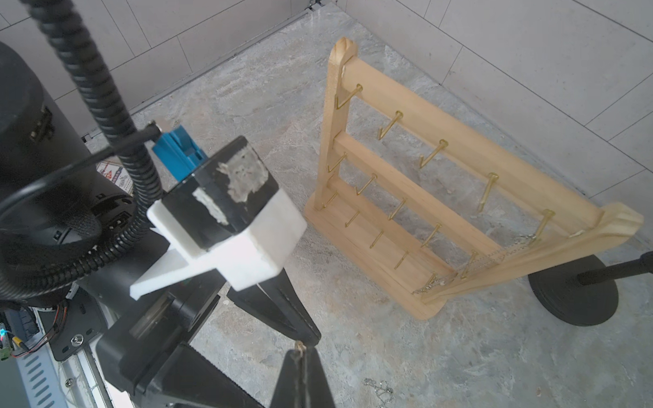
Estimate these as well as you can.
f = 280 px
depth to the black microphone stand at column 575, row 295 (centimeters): 44.7
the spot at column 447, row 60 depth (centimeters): 60.3
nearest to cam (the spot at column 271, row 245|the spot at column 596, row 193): spot at column 271, row 245
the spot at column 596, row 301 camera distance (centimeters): 44.6
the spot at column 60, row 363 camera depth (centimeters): 35.9
